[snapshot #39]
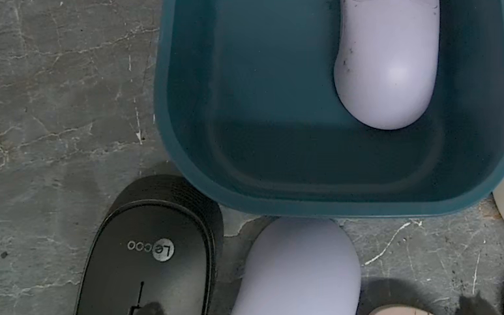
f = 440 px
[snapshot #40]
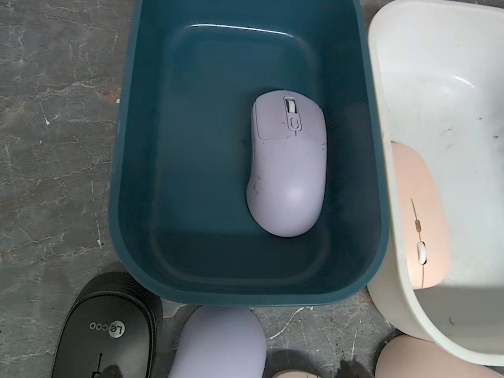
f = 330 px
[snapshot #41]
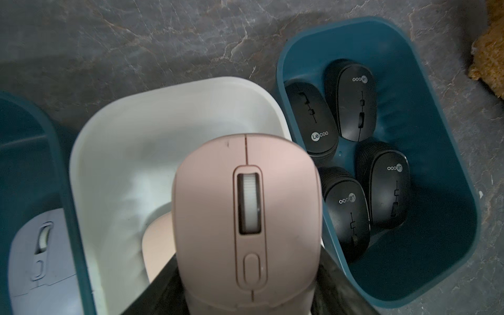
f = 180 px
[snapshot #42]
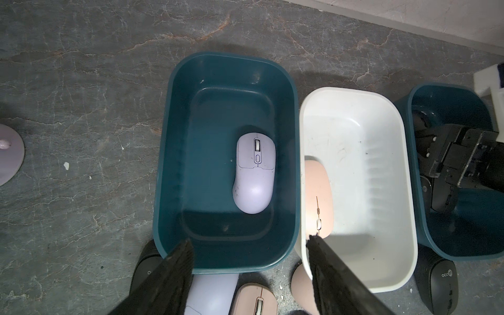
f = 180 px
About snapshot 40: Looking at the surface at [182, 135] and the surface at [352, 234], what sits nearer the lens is the surface at [352, 234].
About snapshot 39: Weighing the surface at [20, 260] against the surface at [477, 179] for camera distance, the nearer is the surface at [477, 179].
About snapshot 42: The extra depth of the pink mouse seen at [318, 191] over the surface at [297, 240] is 3.9 centimeters.
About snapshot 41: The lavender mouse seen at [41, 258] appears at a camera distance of 13.7 centimeters.
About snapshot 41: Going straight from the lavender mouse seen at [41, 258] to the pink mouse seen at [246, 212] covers 18.4 centimeters.
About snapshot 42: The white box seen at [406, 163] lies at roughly 24.5 centimeters from the camera.
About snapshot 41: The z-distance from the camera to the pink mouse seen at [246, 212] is 6.0 centimeters.
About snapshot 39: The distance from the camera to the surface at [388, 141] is 24.4 centimeters.
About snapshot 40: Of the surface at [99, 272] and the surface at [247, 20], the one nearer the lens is the surface at [99, 272].
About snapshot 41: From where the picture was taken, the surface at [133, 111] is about 13.8 centimeters away.
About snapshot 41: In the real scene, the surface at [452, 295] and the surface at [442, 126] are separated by 22.0 centimeters, point to point.
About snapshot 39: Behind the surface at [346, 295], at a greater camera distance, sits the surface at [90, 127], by 4.1 centimeters.
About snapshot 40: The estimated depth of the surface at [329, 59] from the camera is 28.6 centimeters.
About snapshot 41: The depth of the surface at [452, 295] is 23.9 centimeters.
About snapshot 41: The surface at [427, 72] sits 27.0 centimeters from the camera.
